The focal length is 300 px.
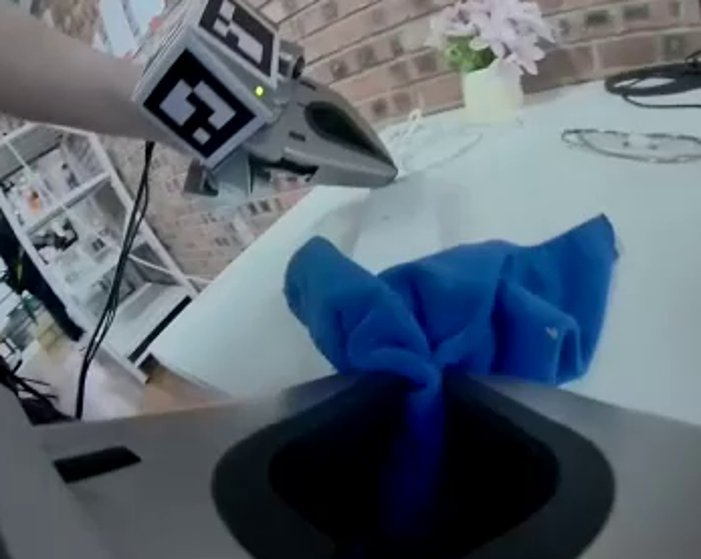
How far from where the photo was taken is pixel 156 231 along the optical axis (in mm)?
1700

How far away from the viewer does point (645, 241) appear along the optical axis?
0.411ft

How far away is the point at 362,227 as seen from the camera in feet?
0.95

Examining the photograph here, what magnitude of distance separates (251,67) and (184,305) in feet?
6.79

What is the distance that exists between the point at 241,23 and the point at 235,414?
194mm

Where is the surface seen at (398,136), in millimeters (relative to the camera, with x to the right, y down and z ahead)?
(82, -261, 508)

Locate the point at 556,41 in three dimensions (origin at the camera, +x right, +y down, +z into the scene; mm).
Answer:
(350, -414, 344)

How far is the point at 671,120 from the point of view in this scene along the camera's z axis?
0.18m

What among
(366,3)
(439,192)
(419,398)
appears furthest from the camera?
(366,3)

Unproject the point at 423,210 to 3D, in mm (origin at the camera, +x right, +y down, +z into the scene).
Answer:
(65, -62, 265)

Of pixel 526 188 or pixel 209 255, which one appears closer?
pixel 526 188

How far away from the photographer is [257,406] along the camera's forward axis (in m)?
0.09

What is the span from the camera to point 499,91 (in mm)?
369

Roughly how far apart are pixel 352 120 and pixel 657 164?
0.880 feet

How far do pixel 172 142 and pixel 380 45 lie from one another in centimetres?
54.7

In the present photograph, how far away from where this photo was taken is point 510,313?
115mm

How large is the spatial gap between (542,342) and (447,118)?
1.681ft

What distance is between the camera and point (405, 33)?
0.47 m

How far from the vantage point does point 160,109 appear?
0.15 m

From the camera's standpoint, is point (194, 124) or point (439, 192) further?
point (439, 192)

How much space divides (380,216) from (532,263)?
0.593 ft

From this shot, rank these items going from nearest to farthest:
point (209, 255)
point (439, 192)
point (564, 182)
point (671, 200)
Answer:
point (671, 200) < point (564, 182) < point (439, 192) < point (209, 255)

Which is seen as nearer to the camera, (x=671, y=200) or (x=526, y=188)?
(x=671, y=200)
